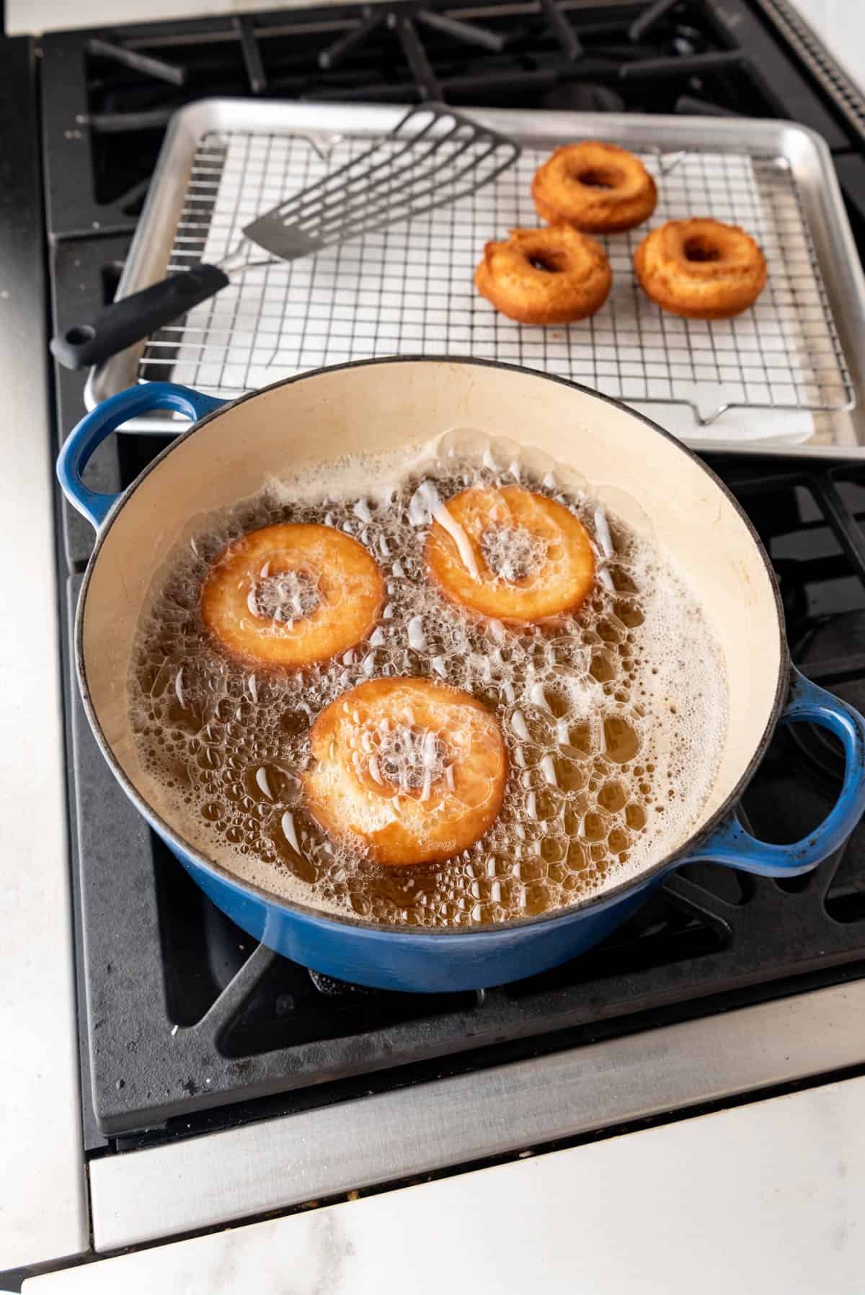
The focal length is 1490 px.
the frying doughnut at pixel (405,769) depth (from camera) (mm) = 629
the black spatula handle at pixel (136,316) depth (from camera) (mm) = 790
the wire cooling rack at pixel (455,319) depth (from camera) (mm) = 862
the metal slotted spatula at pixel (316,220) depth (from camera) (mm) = 884
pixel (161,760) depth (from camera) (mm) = 646
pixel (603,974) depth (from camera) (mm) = 643
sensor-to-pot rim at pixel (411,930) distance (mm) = 530
